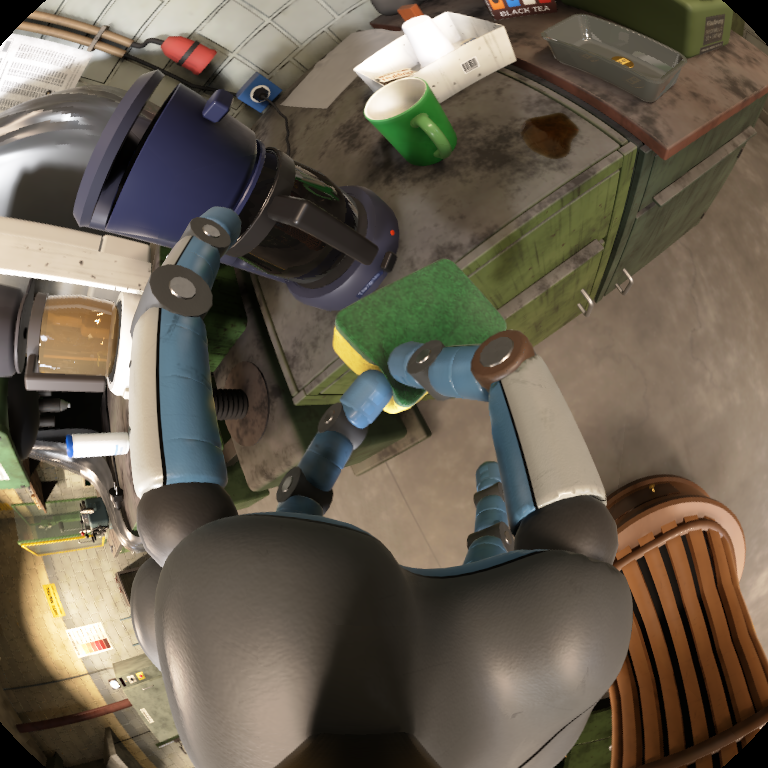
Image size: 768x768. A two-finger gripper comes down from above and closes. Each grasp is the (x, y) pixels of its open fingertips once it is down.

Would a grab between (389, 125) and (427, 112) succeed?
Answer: No

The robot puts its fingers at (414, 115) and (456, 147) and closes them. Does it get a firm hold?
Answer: Yes

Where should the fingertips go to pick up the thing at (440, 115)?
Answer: [[374, 133], [445, 106]]

